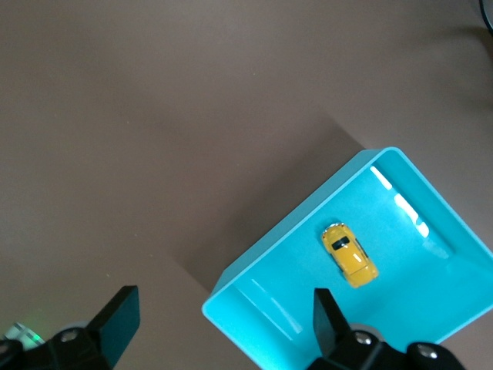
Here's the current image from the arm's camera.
Euclidean the turquoise bin at x=432, y=288–the yellow car at x=341, y=243: 15.6 centimetres.
the turquoise bin camera range: 44.0 centimetres.
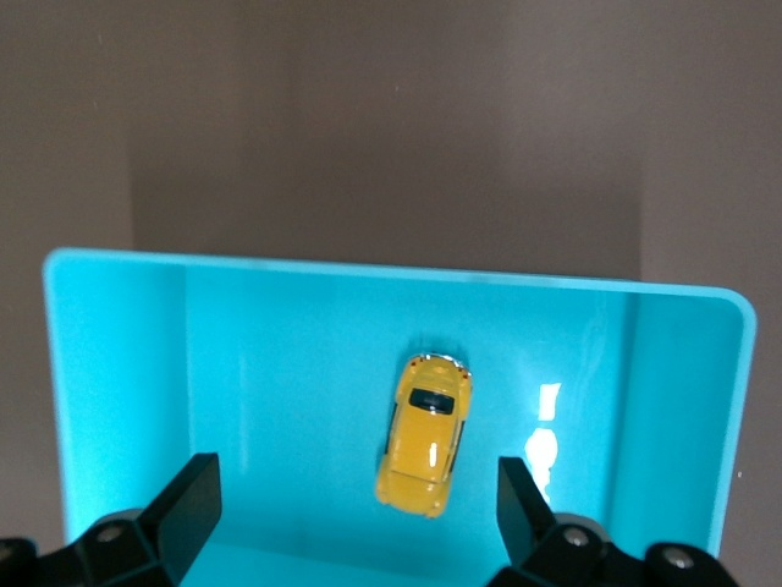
Euclidean the turquoise bin at x=259, y=361–the yellow car at x=435, y=384: 12.8 centimetres.
the turquoise bin camera range: 33.1 centimetres.
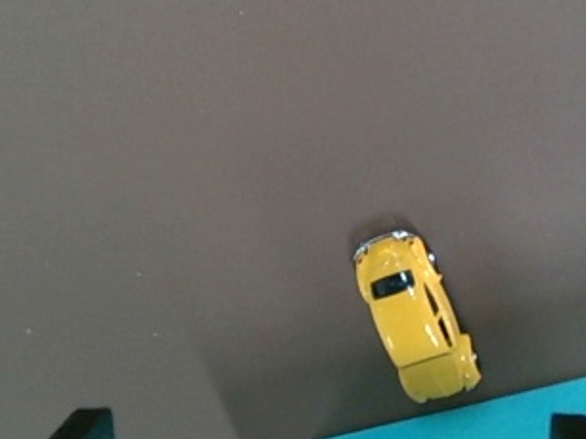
the yellow car camera range: 42.0 centimetres.
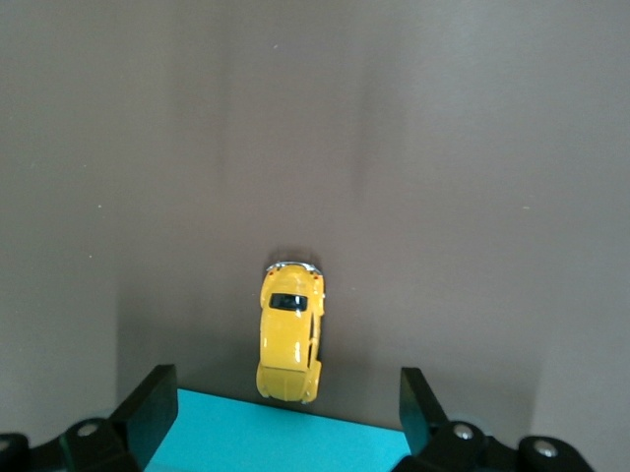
the yellow car camera range: 26.5 centimetres.
